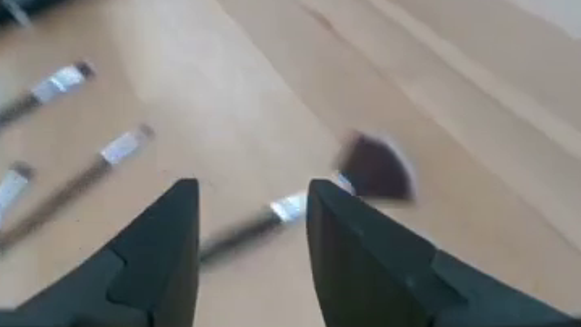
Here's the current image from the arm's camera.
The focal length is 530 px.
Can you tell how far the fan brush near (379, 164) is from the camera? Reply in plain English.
Roughly 11.2 in from the viewpoint.
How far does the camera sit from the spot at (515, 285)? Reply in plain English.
Maybe 9.1 in.
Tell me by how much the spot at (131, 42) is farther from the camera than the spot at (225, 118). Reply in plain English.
By about 3.6 in.
